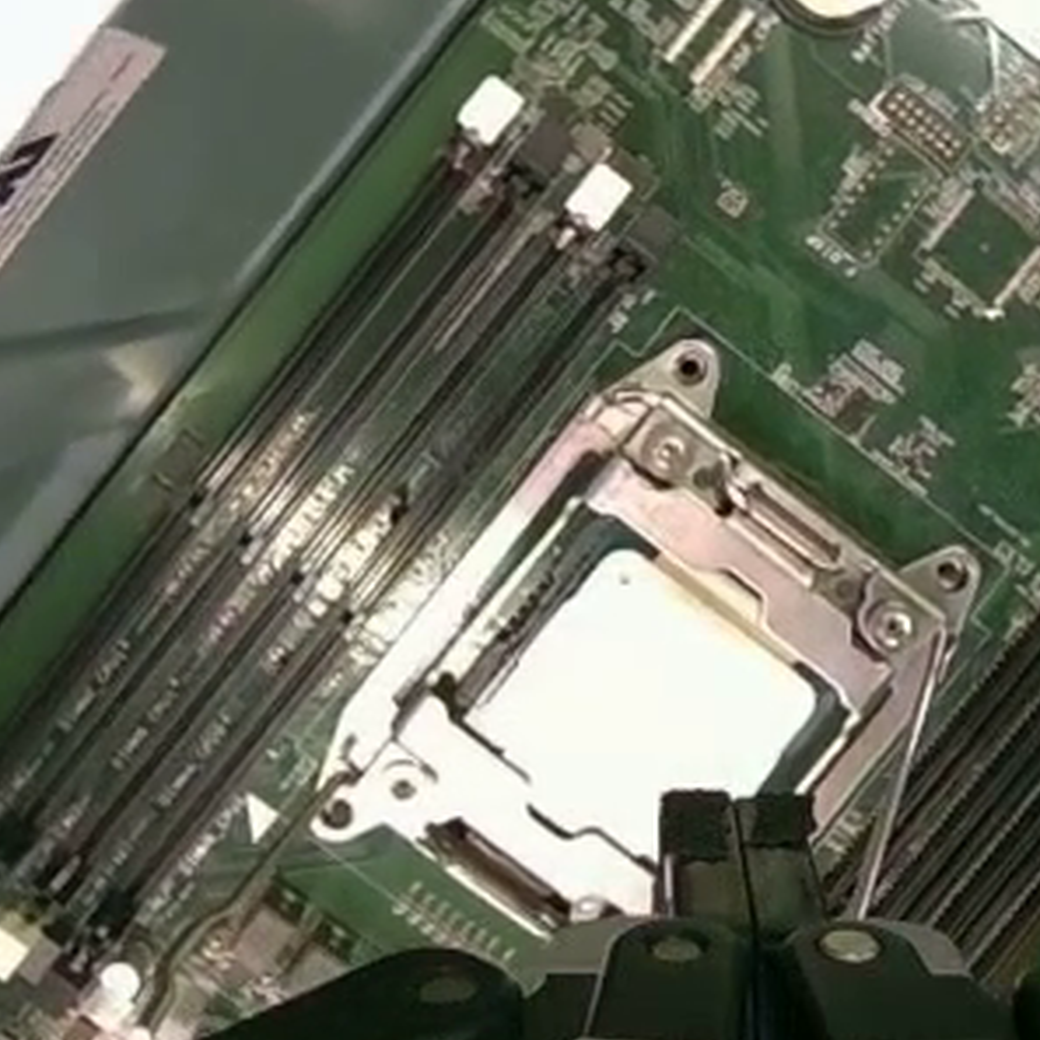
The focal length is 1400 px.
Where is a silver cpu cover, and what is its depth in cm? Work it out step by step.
Location: (663, 621)
Opposite edges: (482, 890), (801, 495)
Apparent size = √((801 − 482)² + (890 − 495)²) = 508 px
Actual size ≈ 8.3 cm
Depth = focal length × actual size ÷ apparent size = 1400 × 8.3 ÷ 508 = 22.9 cm
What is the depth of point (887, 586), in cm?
22.6
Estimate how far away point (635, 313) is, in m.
0.227
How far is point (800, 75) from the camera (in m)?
0.226
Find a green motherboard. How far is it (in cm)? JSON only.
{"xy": [982, 267], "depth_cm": 23.0}
